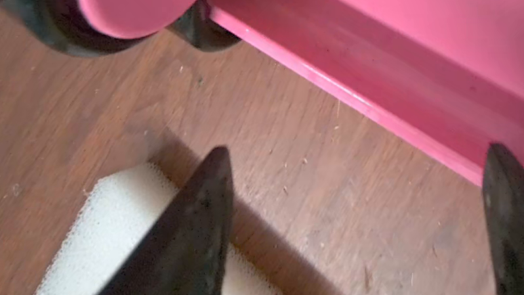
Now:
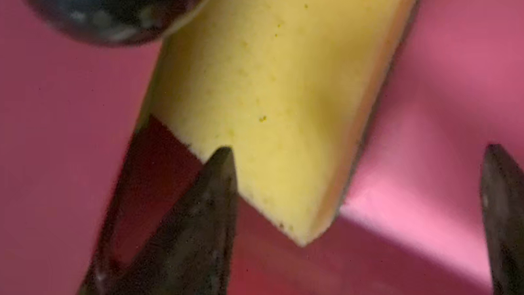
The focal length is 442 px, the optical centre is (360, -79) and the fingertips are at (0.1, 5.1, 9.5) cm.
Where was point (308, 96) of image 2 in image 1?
out of view
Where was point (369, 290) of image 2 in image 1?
[346, 37]
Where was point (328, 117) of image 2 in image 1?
out of view
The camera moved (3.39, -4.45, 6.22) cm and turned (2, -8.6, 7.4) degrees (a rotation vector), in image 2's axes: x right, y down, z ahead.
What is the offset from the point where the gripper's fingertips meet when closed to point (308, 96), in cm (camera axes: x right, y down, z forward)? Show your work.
Same point in image 1: out of view, so can't triangulate
Depth ~ 11.9 cm
Right of the camera ~ -1.4 cm
Down from the camera ~ 4.4 cm
Offset = (right, down, depth) - fingertips = (-1.4, 4.4, 11.9) - (0.1, 5.1, 9.5) = (-1.5, -0.7, 2.4) cm
Between the fingers? no
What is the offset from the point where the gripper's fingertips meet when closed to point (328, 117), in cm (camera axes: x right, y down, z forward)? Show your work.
Same point in image 1: out of view, so can't triangulate
Depth ~ 11.6 cm
Right of the camera ~ -0.8 cm
Down from the camera ~ 4.8 cm
Offset = (right, down, depth) - fingertips = (-0.8, 4.8, 11.6) - (0.1, 5.1, 9.5) = (-0.9, -0.3, 2.1) cm
Between the fingers? no
